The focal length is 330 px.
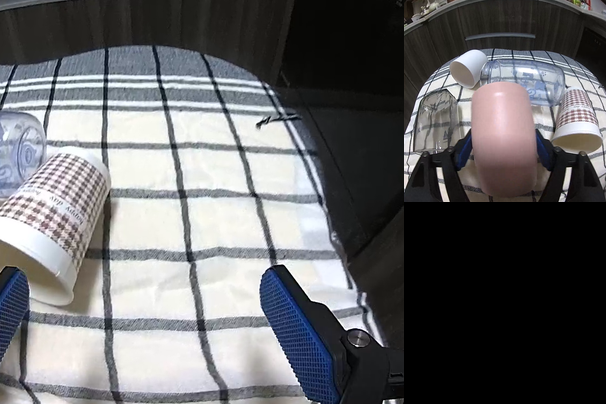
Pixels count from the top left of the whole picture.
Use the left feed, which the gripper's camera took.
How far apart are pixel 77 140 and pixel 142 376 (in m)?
0.212

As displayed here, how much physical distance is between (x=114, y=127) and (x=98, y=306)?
0.561ft

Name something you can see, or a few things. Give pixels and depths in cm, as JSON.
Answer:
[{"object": "dark oven", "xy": [381, 27], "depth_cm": 46.1}, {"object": "cloth", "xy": [193, 188], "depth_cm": 26.8}]

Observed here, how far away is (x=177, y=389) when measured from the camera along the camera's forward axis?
17.7 centimetres

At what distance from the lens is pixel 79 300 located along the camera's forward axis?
0.203 meters

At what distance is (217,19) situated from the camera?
0.820 metres

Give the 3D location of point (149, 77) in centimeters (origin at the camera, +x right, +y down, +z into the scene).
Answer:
(-5.6, -13.9, 35.1)

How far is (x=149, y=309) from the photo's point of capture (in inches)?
8.11

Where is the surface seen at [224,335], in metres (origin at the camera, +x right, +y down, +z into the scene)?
(0.017, 0.085, 0.201)

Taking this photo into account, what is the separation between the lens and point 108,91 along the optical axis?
0.331 meters

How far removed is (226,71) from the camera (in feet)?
1.224

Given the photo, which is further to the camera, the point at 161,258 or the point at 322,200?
the point at 322,200

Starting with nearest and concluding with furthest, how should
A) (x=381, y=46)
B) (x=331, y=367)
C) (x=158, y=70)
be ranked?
(x=331, y=367) → (x=158, y=70) → (x=381, y=46)

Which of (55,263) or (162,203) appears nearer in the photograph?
(55,263)

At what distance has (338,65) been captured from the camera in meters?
0.632

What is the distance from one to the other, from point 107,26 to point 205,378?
0.876 m

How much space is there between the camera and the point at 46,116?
30.1 centimetres

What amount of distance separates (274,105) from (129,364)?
0.285 metres
